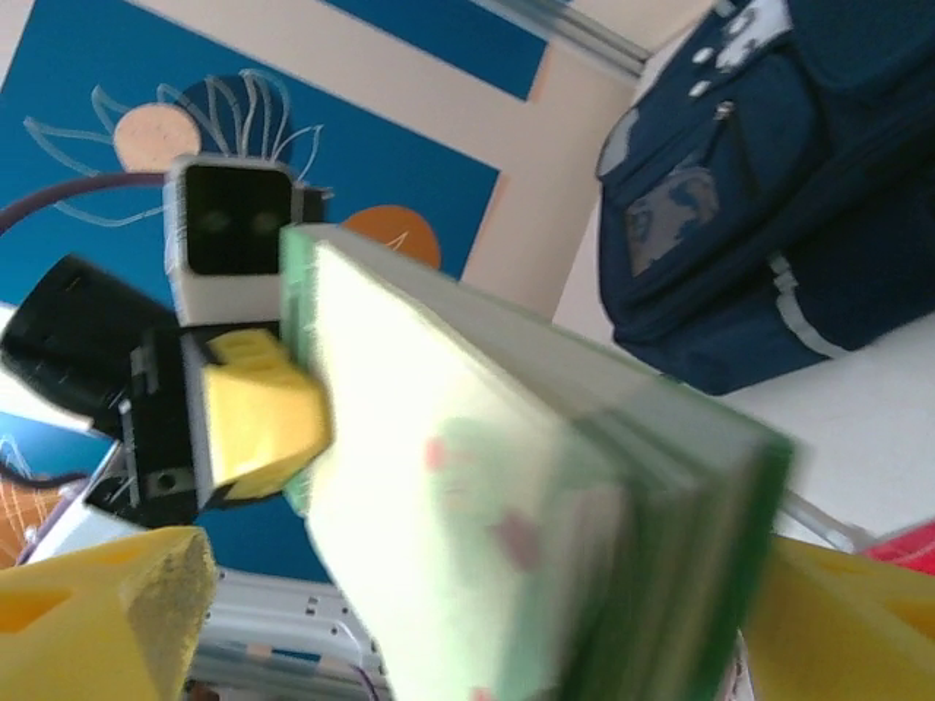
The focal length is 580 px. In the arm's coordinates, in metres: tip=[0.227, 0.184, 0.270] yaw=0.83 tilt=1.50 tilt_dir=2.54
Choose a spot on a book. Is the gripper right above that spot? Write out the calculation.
Book: pixel (482, 498)
Where the gripper would land: (472, 555)
Error right in the picture ≈ 0.011 m
Error up in the picture ≈ 0.002 m
Picture right, in the arm's axes = (cos(yaw), sin(yaw)) = (cos(0.83), sin(0.83)) = (0.675, 0.738)
Picture up, in the arm's axes = (-sin(yaw), cos(yaw)) = (-0.738, 0.675)
Move = error right × picture right + error up × picture up = 0.011 × (0.675, 0.738) + 0.002 × (-0.738, 0.675) = (0.006, 0.009) m
Target = tip + move = (0.227, 0.184) + (0.006, 0.009) = (0.233, 0.193) m
Distance to move = √(0.006² + 0.009²) = 0.011 m
Lined up (within 0.02 m)? 0.011 < 0.02, so yes
